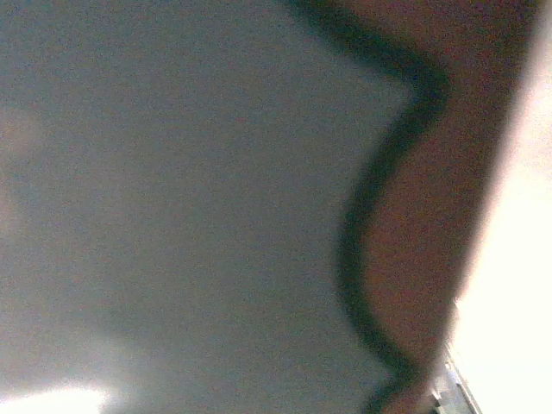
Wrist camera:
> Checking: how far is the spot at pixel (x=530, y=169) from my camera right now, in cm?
Roughly 12.1cm.
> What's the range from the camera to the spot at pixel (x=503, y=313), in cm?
Roughly 19.9cm.
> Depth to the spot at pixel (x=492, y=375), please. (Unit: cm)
Roughly 27.2cm.
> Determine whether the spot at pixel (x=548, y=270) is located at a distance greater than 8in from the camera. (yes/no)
No.
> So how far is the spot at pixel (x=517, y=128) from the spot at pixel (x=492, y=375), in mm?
Roughly 242mm.
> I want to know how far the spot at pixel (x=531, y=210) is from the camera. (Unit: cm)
Roughly 13.0cm.
